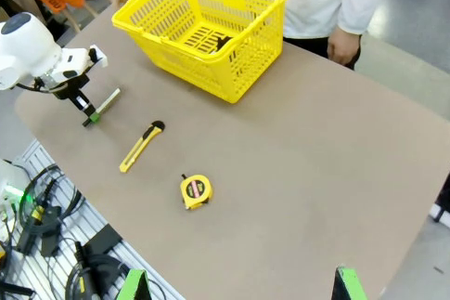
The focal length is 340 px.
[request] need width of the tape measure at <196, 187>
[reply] about 2.4 inches
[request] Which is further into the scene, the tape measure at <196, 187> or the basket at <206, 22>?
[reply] the basket
